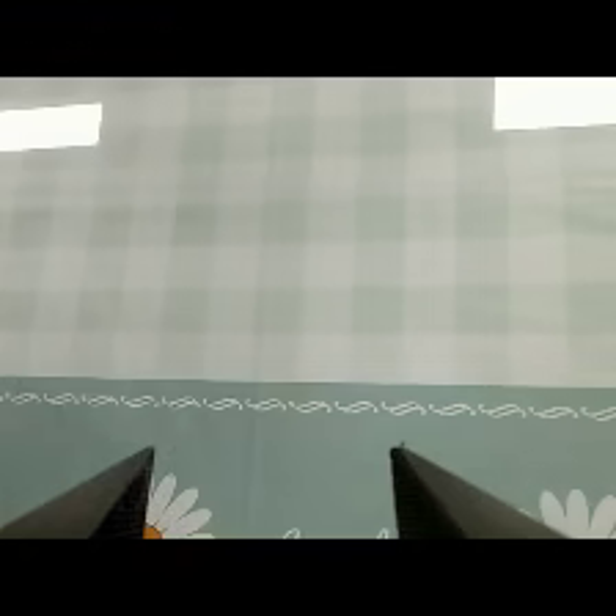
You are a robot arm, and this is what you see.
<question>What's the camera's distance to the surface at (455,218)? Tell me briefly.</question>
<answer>I'd say 19.9 inches.</answer>
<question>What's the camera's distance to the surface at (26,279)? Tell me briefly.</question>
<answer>I'd say 22.5 inches.</answer>
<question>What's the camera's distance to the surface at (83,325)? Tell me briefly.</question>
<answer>I'd say 21.6 inches.</answer>
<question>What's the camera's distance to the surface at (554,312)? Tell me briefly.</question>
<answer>I'd say 18.5 inches.</answer>
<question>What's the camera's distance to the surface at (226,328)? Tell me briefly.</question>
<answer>I'd say 20.5 inches.</answer>
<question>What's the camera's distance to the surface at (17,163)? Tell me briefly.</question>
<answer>I'd say 23.9 inches.</answer>
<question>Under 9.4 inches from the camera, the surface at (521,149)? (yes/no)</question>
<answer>no</answer>
